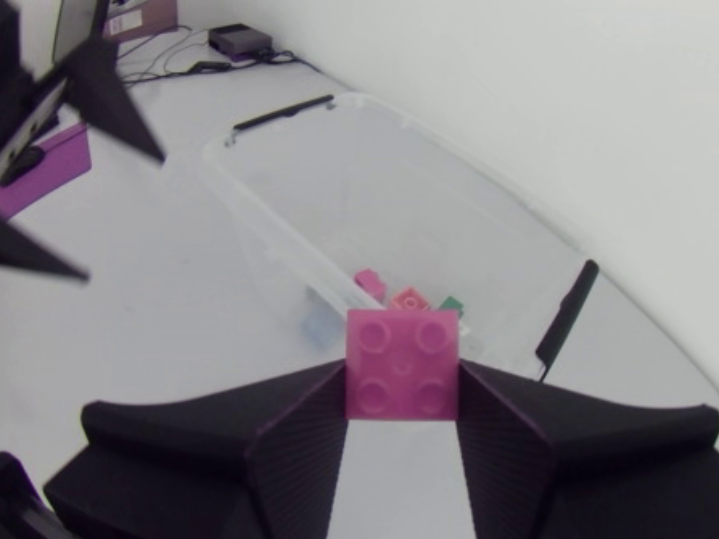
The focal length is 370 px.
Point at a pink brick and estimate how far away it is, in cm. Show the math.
Location: (401, 340)
Endpoints: (402, 311), (402, 419)
Size in pixels = 419 - 311 = 108 px
True size ≈ 3.0 cm
Depth = focal length × true size / size in pixels = 370 × 3.0 / 108 = 10.3 cm
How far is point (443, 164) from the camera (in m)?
0.33
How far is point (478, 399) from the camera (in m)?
0.08
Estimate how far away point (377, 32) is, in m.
0.62
